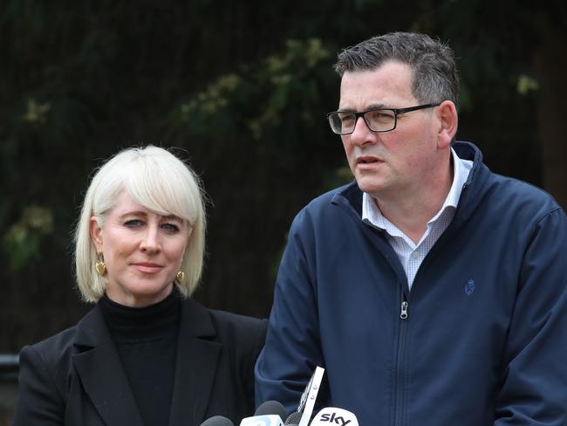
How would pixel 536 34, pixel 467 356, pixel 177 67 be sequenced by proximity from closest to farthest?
pixel 467 356 → pixel 536 34 → pixel 177 67

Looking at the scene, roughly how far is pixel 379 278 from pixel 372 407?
428 mm

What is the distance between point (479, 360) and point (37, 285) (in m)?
9.25

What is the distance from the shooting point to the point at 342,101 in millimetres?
7039

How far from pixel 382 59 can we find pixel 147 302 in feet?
4.46

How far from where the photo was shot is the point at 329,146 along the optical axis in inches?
504

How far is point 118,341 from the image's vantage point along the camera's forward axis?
787 centimetres

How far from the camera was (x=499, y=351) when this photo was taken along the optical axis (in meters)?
6.77

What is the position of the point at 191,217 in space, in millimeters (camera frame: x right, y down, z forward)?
(-300, 16, 7863)

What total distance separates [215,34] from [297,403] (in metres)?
7.37

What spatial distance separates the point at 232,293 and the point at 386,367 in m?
8.66

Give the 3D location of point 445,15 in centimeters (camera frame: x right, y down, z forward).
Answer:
(81, -100, 1213)

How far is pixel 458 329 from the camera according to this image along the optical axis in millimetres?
6789

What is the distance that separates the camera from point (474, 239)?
698 cm

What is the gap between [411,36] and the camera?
281 inches

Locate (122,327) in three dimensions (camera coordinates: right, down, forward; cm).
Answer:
(-53, 37, 787)

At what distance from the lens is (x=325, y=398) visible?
23.4 feet

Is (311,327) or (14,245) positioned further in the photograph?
(14,245)

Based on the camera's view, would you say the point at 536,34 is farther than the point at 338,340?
Yes

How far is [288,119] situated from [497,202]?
555 centimetres

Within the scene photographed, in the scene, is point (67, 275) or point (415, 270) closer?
point (415, 270)

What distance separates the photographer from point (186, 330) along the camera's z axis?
7.94 meters

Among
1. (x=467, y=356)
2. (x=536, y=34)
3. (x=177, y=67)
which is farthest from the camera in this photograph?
(x=177, y=67)
